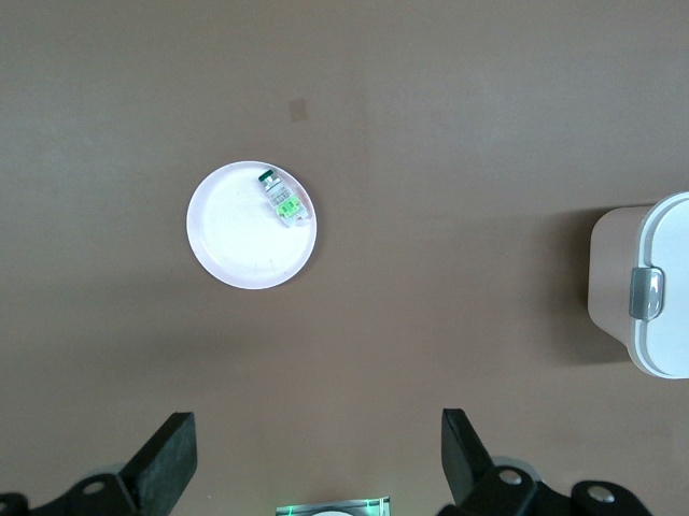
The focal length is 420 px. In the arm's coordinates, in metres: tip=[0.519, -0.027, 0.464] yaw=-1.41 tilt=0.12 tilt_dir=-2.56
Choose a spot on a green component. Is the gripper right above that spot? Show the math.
Green component: at (287, 206)
Going straight down, the gripper lands at: (326, 244)
Gap right in the image ≈ -0.051 m
Gap up in the image ≈ 0.059 m
Image right, in the arm's axes = (cos(yaw), sin(yaw)) = (cos(-1.41), sin(-1.41)) = (0.160, -0.987)
Image up, in the arm's axes = (-sin(yaw), cos(yaw)) = (0.987, 0.160)
Move = gap right × image right + gap up × image up = -0.051 × (0.160, -0.987) + 0.059 × (0.987, 0.160) = (0.050, 0.060) m
Goal = tip + move = (0.519, -0.027) + (0.050, 0.060) = (0.569, 0.033) m
Distance to move = √(0.050² + 0.060²) = 0.078 m
Lined up (within 0.02 m)? 0.078 ≥ 0.02, so no
